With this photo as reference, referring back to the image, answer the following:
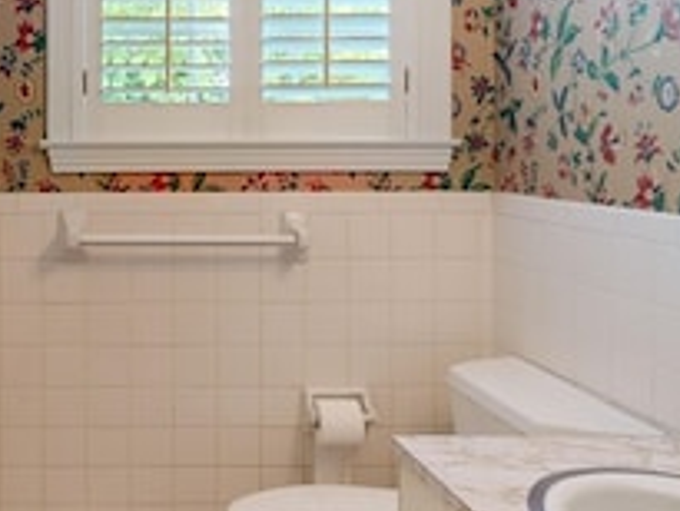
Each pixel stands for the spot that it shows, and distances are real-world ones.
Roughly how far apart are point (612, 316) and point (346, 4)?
1.05 m

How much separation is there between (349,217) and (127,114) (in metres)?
0.61

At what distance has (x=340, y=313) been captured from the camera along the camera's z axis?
299cm

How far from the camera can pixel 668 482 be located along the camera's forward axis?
174 cm

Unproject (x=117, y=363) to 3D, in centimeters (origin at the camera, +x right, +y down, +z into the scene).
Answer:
(-55, 27, 288)

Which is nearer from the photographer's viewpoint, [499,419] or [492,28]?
[499,419]

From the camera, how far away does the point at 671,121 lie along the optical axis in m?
2.31

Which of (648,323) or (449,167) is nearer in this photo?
(648,323)

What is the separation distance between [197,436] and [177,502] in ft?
0.58

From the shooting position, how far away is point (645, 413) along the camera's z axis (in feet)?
7.53

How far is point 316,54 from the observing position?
9.74 ft

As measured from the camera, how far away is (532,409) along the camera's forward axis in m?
2.44

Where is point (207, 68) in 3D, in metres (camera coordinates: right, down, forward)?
(-0.33, -0.46, 2.92)

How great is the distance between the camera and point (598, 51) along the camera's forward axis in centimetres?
259

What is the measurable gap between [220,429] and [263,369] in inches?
7.3

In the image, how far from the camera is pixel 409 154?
9.90 feet

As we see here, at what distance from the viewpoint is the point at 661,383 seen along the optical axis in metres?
2.25

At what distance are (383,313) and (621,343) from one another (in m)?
0.75

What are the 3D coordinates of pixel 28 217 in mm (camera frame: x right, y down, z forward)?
(-767, -98, 2829)

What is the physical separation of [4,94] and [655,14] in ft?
4.80

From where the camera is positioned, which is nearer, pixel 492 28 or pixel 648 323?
pixel 648 323
